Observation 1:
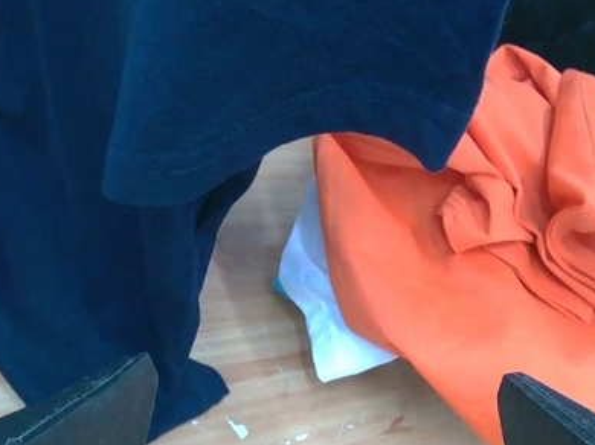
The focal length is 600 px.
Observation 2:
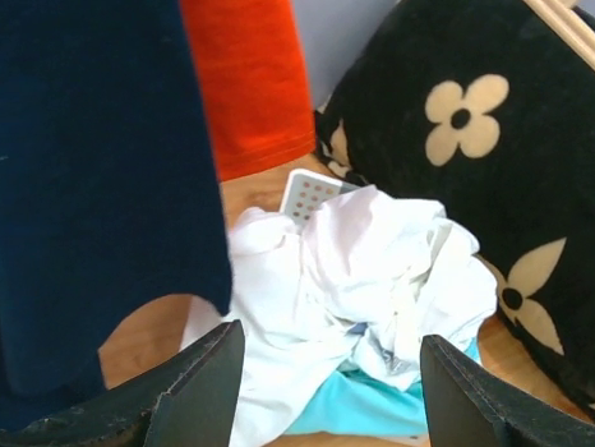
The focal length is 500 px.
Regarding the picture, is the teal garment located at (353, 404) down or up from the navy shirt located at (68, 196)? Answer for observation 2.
down

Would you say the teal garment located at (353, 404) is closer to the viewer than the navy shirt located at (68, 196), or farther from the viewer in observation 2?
farther

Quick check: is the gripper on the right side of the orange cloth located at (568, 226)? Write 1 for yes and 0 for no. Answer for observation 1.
0

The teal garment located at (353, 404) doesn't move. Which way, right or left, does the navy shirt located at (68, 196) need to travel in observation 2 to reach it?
right

